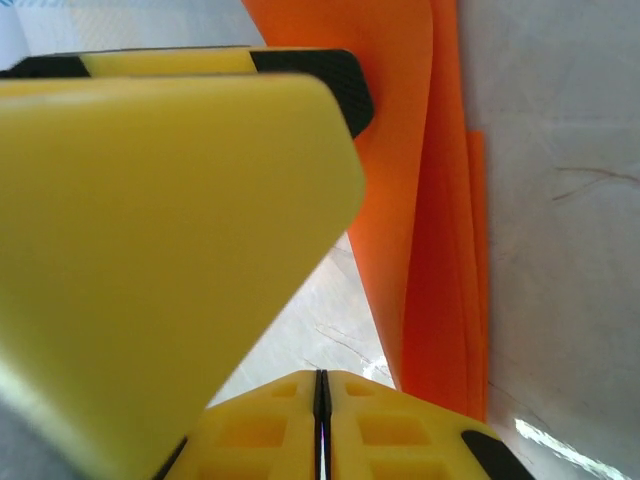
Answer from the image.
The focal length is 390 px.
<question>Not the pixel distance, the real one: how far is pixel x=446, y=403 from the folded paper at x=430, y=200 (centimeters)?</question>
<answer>5 centimeters</answer>
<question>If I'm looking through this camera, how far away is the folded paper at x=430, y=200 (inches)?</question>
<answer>3 inches</answer>
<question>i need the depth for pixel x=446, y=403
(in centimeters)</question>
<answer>9 centimeters</answer>
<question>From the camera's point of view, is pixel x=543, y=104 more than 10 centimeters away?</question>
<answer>No</answer>
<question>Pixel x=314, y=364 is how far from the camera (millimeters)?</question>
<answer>151 millimeters</answer>
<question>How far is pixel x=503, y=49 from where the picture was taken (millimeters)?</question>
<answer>63 millimeters</answer>
